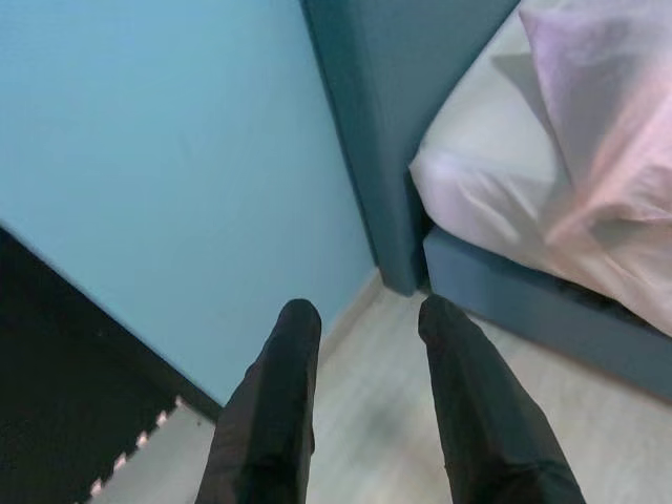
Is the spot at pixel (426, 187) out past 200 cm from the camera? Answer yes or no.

no

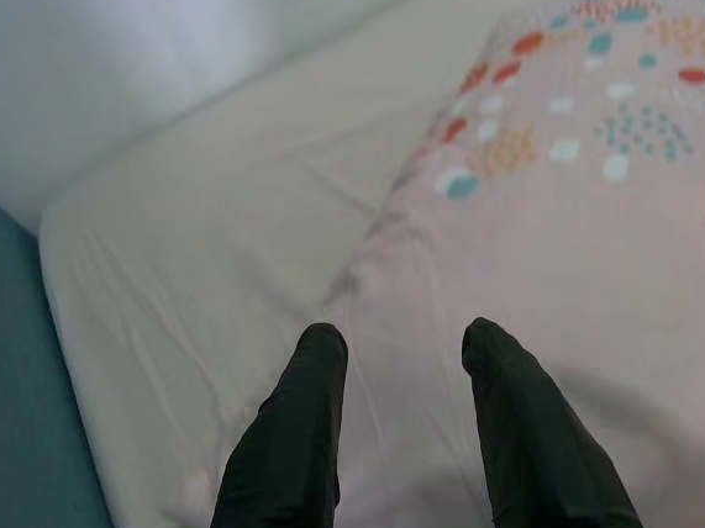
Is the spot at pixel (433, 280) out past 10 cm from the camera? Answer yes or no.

yes

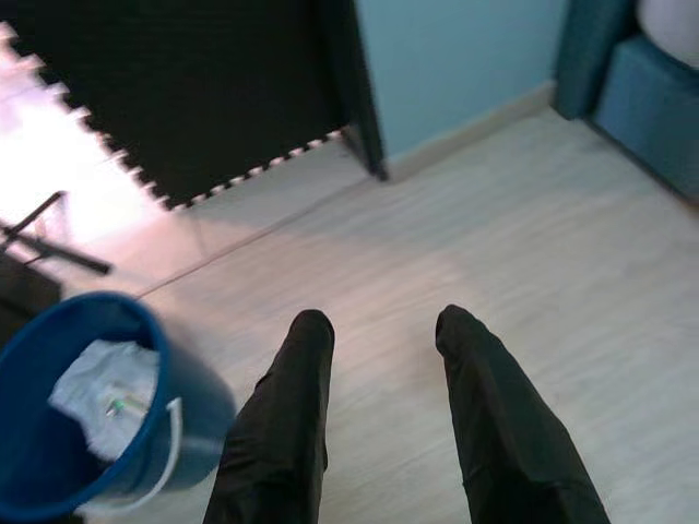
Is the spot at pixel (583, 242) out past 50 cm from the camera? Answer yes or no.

yes

